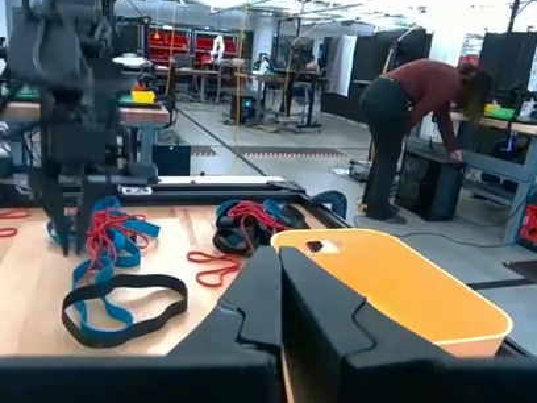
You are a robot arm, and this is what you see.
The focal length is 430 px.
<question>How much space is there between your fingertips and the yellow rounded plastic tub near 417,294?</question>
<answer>0.371 meters.</answer>
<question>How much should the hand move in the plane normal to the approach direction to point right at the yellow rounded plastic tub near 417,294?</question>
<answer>Right 0.176 meters, down 0.184 meters.</answer>
